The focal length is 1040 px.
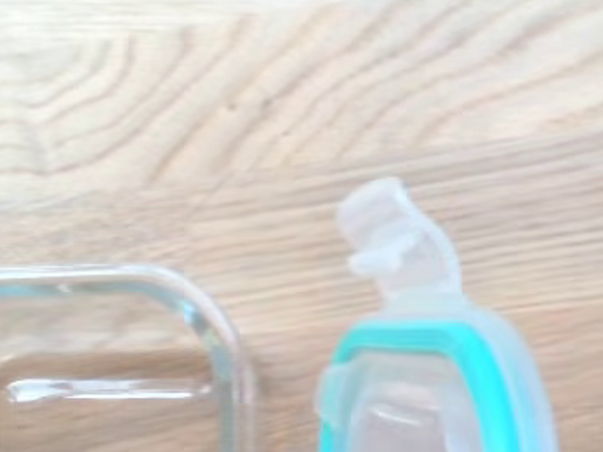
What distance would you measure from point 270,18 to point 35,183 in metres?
0.09

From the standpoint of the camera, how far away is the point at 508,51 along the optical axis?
1.002ft

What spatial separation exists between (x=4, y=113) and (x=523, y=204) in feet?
0.58

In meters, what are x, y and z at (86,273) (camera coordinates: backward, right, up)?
(-0.333, -0.069, -0.015)

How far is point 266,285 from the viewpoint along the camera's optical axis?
314mm

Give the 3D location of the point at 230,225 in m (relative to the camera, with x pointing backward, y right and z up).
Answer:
(-0.321, -0.022, 0.000)

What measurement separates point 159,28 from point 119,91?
0.02 metres

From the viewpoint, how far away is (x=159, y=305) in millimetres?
323

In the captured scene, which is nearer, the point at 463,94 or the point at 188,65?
the point at 463,94

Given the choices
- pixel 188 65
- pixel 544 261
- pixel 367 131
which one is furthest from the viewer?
pixel 188 65

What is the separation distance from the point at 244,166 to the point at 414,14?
69 mm

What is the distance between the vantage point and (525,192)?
0.30m

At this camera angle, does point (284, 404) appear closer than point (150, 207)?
Yes

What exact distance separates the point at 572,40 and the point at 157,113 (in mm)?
130

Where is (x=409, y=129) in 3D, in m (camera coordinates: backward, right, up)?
(-0.310, 0.032, 0.029)

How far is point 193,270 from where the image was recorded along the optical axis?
0.32 meters

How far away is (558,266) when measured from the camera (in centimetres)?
28.9

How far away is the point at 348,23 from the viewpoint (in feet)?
1.06

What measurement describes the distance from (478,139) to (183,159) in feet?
0.31

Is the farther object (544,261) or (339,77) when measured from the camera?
(339,77)

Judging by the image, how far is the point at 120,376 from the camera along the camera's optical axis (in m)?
0.32

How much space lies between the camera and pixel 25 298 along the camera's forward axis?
33.8 cm

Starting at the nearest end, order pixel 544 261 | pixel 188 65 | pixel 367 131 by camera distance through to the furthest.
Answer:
pixel 544 261, pixel 367 131, pixel 188 65
